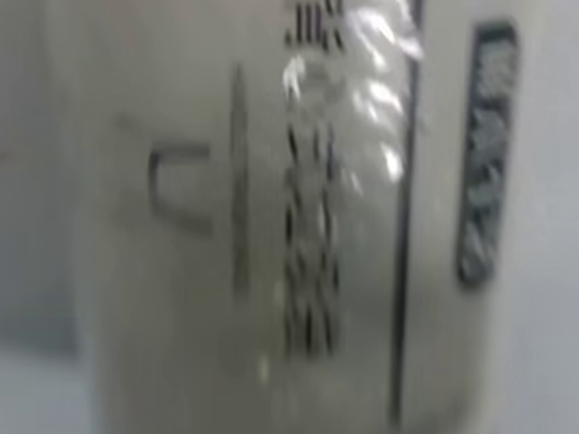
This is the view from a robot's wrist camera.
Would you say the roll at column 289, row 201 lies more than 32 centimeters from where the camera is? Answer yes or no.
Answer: no
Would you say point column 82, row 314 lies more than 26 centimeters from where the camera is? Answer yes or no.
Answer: no
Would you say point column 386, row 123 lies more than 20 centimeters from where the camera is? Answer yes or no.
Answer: no
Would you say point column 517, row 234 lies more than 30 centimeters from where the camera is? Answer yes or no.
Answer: no
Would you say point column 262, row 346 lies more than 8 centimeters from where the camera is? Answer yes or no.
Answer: yes
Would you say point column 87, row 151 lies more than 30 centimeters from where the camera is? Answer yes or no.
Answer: no
